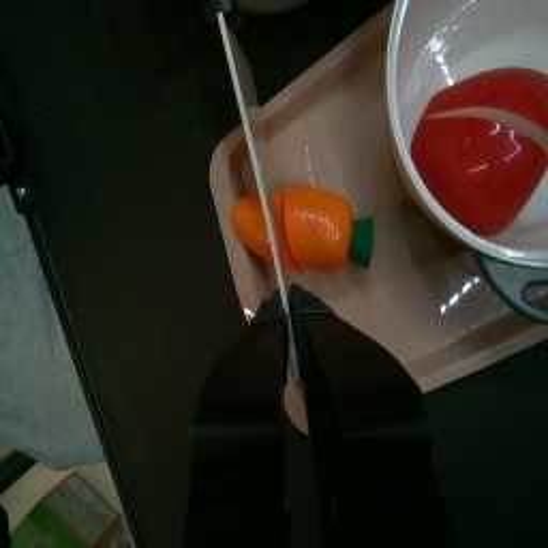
what depth is the spot at pixel x=412, y=118 at
In millimeters, please. Roughly is fine.
168 mm

Do you have the white bowl in sight?
yes

Can you see a carrot?
yes

